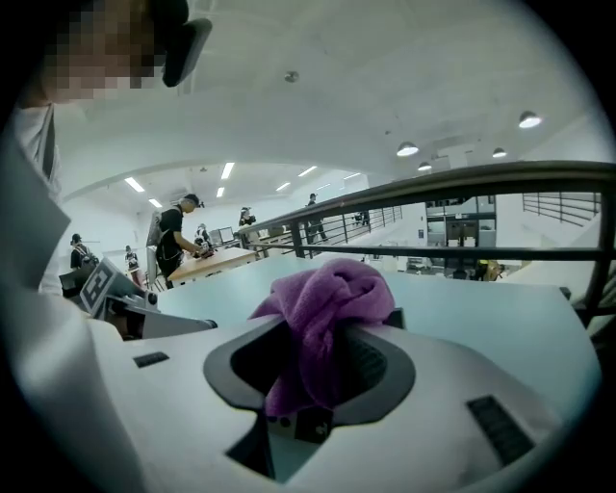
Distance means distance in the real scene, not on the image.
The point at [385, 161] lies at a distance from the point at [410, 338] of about 5.597 m.
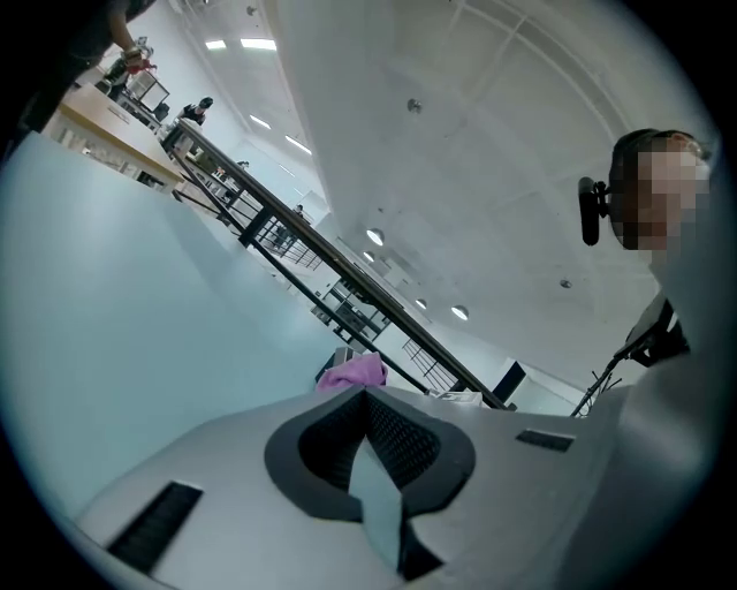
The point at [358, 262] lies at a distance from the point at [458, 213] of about 5.125 m.
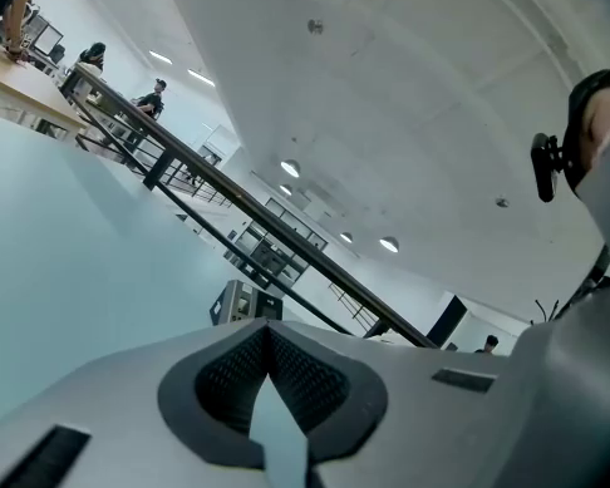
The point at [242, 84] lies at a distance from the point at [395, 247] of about 4.900 m.
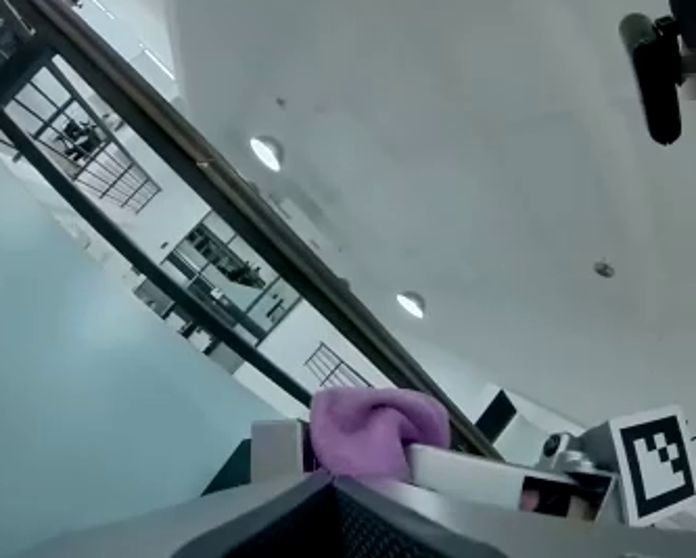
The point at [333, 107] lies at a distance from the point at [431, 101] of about 1.361 m.
